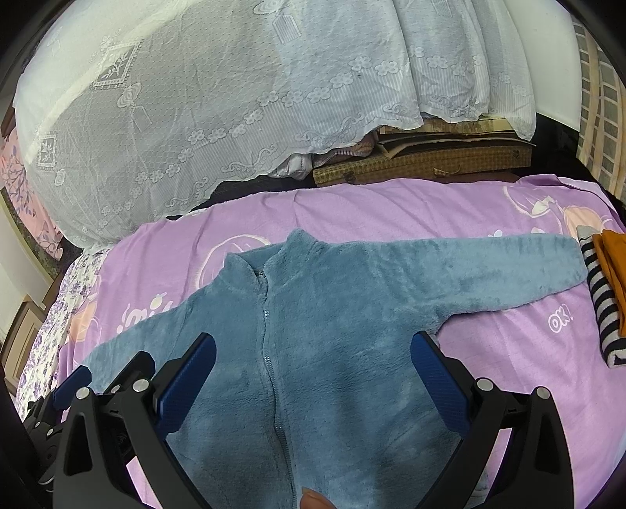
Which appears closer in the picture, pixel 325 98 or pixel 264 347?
pixel 264 347

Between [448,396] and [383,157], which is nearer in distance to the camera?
[448,396]

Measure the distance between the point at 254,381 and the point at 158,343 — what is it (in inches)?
7.51

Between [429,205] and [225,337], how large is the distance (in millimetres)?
377

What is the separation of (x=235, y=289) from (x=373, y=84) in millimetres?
510

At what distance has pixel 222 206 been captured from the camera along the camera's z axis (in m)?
0.56

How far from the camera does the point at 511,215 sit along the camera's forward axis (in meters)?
0.30

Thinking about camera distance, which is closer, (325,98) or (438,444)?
(438,444)

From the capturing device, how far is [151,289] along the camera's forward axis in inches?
16.70

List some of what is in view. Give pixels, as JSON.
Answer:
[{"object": "striped garment", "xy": [601, 309]}]

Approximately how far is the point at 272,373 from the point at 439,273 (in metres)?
0.24

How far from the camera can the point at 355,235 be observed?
0.38m

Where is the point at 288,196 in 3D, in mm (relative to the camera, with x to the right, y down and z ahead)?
(-57, -147, 494)

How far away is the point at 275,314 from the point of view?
313 mm

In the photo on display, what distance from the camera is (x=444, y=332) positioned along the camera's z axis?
244mm

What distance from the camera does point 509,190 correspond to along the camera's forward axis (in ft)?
1.09

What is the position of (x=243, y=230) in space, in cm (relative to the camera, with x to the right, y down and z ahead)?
(-14.6, -7.2, 47.3)

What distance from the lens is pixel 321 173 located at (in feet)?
1.90
